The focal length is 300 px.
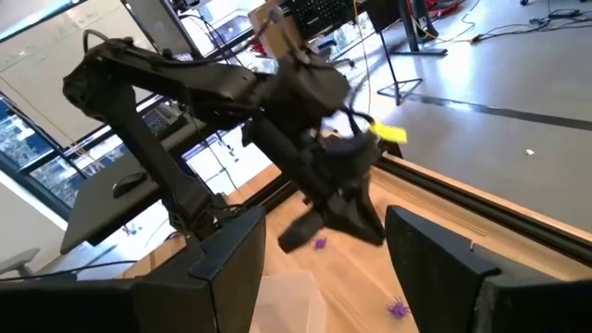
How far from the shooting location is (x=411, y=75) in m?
2.844

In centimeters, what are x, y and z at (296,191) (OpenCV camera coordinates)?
(-1.2, 5.8, 69.9)

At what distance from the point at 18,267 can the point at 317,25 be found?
90.82 inches

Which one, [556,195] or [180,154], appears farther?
[556,195]

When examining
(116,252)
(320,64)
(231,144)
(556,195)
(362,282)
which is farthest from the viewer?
(231,144)

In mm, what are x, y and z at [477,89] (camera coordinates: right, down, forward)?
(1304, -570, 2206)

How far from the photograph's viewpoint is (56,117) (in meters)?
2.470

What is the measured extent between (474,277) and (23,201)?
3756mm

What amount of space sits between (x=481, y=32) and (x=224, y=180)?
9.247 ft

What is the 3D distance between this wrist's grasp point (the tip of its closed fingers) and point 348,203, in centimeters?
23.6

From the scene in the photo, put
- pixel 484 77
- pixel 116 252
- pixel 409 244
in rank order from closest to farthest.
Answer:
pixel 409 244 → pixel 484 77 → pixel 116 252

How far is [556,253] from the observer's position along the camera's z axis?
36.1cm

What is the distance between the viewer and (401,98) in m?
2.594

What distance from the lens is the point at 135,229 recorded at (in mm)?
2842

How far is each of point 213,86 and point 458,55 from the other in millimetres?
2995

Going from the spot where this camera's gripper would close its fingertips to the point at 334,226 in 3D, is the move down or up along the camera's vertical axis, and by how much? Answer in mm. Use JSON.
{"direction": "down", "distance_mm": 52}

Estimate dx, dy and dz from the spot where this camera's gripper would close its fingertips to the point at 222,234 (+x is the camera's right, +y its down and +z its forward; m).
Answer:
(-0.031, 0.000, -0.030)

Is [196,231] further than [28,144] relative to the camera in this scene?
No

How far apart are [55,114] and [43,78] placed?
0.288 metres

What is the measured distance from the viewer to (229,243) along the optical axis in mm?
74

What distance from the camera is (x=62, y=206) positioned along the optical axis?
3034mm

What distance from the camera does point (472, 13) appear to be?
330.2 cm

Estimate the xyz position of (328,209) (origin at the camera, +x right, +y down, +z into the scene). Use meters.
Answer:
(0.029, 0.047, 0.328)

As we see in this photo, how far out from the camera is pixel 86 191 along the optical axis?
1.195 meters

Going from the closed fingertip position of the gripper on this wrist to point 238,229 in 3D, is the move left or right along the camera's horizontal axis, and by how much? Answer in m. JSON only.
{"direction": "left", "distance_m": 0.028}

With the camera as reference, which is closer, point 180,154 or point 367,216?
point 367,216

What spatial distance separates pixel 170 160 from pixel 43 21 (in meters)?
2.744
